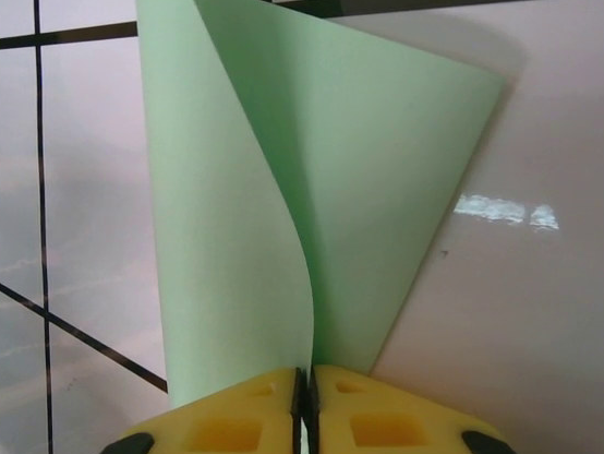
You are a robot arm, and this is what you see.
point (293, 164) observed depth (centimeters) ... 8.6
nearest pick (point (255, 63), point (142, 430)) ... point (142, 430)
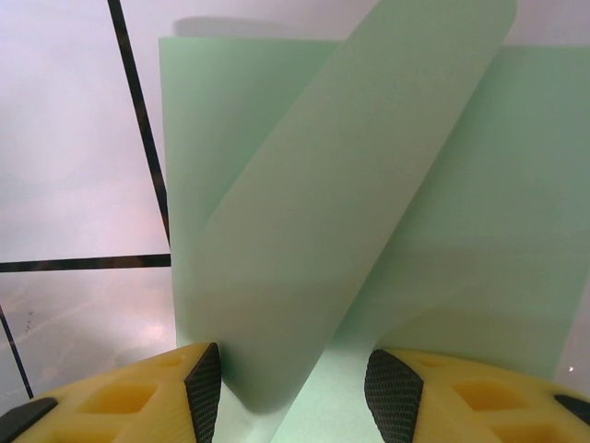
point (313, 351) observed depth (centimeters) ... 8.5
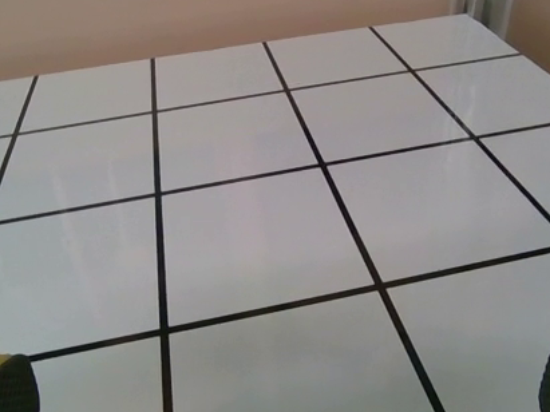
point (48, 340) observed depth (centimeters) ... 23.7
